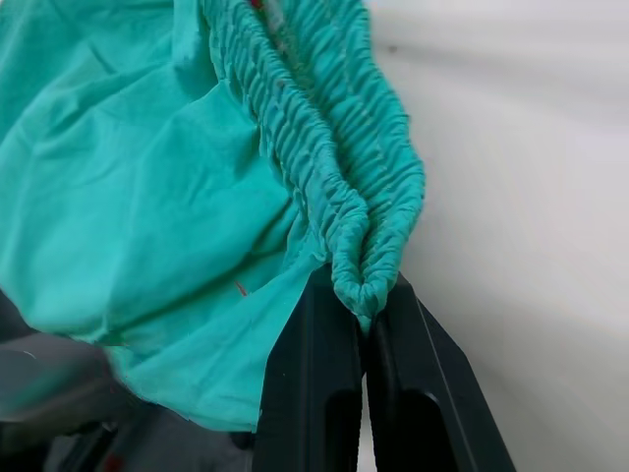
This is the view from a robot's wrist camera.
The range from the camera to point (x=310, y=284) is 7.2 centimeters.
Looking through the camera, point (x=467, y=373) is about 6.2 centimeters away.
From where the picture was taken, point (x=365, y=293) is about 6.8 centimeters away.
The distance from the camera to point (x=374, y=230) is 7.6 centimeters.
